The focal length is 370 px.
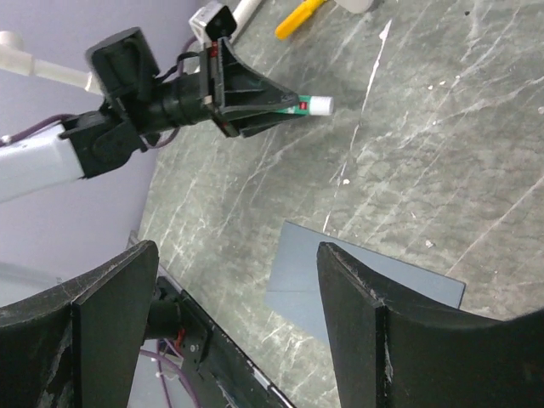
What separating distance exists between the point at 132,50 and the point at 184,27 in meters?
0.45

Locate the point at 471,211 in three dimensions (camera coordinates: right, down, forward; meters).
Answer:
(0.163, 0.006, 0.309)

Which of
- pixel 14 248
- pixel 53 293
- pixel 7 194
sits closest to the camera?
pixel 53 293

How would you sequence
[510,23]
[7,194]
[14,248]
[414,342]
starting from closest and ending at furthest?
1. [414,342]
2. [510,23]
3. [7,194]
4. [14,248]

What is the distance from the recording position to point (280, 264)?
1.521ft

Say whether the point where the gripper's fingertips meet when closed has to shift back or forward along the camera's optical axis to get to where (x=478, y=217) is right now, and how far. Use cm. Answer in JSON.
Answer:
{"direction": "forward", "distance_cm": 15.6}

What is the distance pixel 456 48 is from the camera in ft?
1.11

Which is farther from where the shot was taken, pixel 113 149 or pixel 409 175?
pixel 113 149

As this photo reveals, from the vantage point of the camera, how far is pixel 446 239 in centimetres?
32.0

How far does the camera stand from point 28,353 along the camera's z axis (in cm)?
6.2

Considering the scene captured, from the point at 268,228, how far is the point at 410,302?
1.346 ft

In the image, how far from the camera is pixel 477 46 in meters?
0.33

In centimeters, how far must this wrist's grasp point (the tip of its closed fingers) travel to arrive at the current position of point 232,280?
39.7

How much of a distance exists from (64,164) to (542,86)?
444 millimetres

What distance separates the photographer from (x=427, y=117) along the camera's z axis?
34.9cm

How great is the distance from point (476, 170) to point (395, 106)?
0.10m

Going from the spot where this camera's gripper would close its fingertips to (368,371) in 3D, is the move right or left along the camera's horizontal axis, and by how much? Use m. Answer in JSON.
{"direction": "right", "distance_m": 0.036}

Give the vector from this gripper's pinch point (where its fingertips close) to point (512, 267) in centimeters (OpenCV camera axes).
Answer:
(19.2, 2.9, 13.3)

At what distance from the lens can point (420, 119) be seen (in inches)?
13.93

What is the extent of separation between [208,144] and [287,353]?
14.47 inches

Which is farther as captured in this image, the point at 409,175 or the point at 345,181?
the point at 345,181

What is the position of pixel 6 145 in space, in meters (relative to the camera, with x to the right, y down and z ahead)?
(-0.285, -0.063, 0.377)

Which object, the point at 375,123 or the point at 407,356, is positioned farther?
the point at 375,123

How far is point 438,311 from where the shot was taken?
3.00 inches

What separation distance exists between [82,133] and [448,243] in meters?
0.38

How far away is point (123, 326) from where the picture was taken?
10.8 centimetres

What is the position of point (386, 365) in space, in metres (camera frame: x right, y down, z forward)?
(0.023, 0.033, 0.077)
